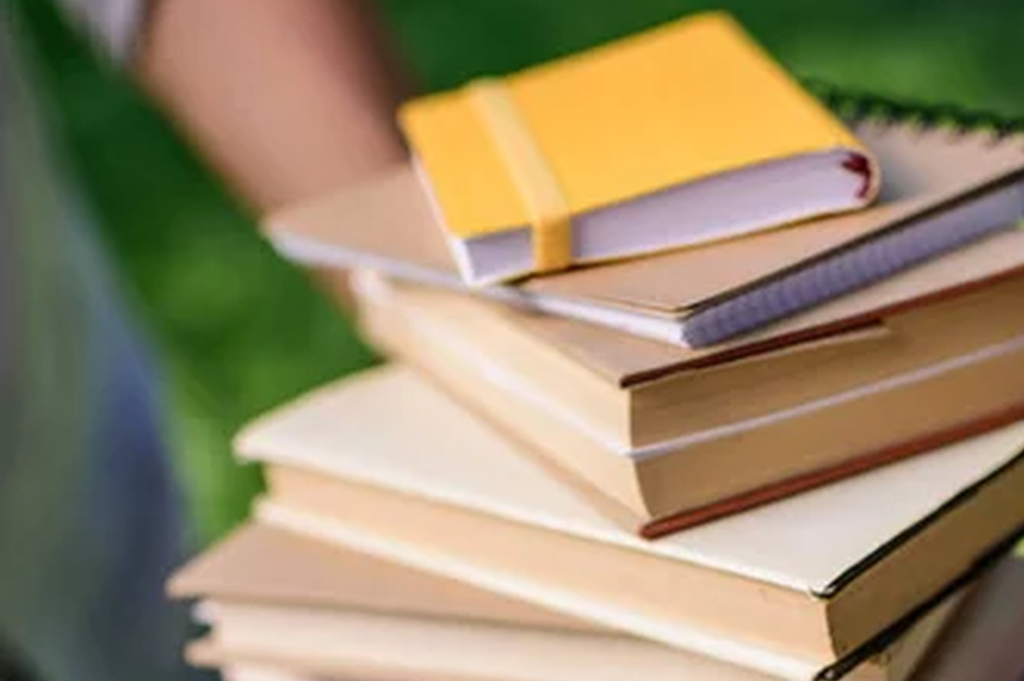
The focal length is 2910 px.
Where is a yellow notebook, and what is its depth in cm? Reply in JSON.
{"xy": [635, 153], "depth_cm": 70.5}
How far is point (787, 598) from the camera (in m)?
0.649
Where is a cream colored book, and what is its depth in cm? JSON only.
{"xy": [697, 577], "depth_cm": 66.5}
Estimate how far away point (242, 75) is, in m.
0.905
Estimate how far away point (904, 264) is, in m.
0.689
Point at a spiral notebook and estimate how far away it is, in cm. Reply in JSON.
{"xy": [750, 267], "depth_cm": 66.2}
